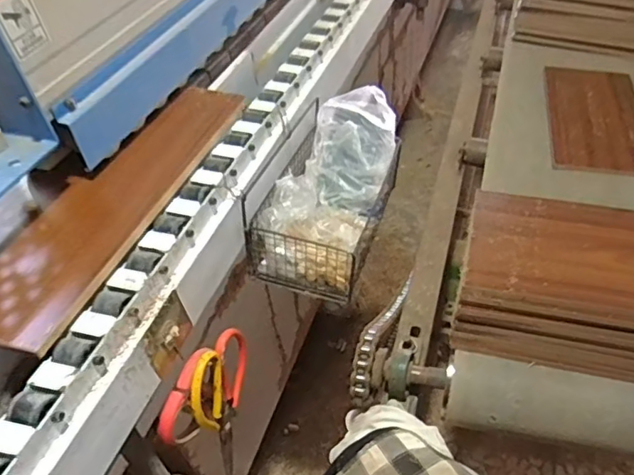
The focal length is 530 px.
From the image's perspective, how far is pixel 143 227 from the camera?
557 millimetres

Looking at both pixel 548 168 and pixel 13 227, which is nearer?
pixel 13 227

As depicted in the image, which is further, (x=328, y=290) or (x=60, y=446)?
(x=328, y=290)

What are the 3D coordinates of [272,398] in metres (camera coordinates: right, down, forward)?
(-0.095, 0.368, 1.223)

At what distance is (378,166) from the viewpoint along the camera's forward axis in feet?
2.486

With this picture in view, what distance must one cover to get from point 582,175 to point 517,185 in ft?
0.388

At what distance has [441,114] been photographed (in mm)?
2472

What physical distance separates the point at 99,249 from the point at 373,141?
1.279 feet

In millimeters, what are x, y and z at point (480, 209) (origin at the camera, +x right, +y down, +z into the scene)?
(229, -39, 716)

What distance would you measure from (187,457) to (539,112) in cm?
96.6

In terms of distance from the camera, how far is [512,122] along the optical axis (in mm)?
1087

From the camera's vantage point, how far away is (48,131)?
538 millimetres

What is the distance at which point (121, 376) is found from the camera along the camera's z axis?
0.478 metres

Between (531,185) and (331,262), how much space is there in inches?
20.08

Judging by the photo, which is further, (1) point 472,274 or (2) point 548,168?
(2) point 548,168

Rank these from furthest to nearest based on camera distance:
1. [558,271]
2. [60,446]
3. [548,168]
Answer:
1. [548,168]
2. [558,271]
3. [60,446]

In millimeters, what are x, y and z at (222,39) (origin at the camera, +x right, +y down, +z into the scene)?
(-123, -271, 787)

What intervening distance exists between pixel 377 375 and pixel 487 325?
169mm

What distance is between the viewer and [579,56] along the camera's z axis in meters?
1.286

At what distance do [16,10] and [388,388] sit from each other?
558 mm

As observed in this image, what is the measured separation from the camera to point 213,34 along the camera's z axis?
76.7cm

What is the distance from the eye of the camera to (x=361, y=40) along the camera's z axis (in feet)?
3.382

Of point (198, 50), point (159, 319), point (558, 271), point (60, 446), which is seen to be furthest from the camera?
point (198, 50)
